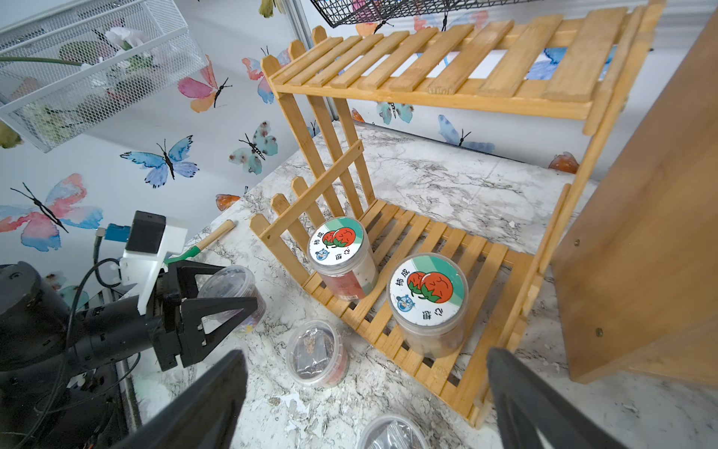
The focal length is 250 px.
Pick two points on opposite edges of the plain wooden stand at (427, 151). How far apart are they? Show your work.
Real size: about 29.4 cm
Endpoints: (268, 81), (571, 214)
Size in pixels = sqrt((571 - 268)^2 + (214 - 81)^2) = 331 px
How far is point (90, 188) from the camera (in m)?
0.513
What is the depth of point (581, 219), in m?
0.286
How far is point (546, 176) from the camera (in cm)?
44.5
